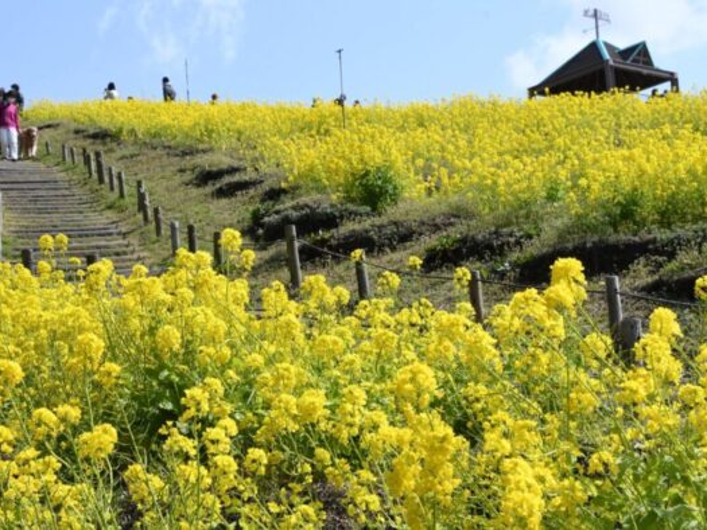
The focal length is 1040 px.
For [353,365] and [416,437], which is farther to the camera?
[353,365]

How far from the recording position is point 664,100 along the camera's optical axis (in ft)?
66.6

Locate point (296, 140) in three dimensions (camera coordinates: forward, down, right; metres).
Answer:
(21.93, -2.62, -1.19)

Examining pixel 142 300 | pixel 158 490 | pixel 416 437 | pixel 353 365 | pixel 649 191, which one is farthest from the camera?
pixel 649 191

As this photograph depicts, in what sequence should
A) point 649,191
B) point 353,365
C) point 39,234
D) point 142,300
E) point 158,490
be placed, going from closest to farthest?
1. point 158,490
2. point 353,365
3. point 142,300
4. point 649,191
5. point 39,234

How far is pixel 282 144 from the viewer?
20.9 m

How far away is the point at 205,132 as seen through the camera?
25.5 m

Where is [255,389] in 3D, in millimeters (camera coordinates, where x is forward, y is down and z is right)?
(5383, 643, -507)

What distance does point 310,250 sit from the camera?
14.5m

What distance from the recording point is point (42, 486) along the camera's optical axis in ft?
13.8

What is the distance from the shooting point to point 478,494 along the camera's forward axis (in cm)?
360

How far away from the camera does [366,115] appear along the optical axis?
84.1ft

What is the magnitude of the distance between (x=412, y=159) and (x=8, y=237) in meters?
7.00

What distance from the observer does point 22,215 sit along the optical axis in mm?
18722

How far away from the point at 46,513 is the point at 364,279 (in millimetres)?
6799

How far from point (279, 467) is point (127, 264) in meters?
10.4

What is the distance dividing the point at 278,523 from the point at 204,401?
2.37 ft

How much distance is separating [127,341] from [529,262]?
19.7ft

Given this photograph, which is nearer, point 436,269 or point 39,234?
point 436,269

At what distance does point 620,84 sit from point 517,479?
29628 millimetres

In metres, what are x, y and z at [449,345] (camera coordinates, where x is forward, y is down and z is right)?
(4.28, 0.33, 0.39)

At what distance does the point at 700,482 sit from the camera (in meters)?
3.33

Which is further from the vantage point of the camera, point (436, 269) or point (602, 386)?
point (436, 269)
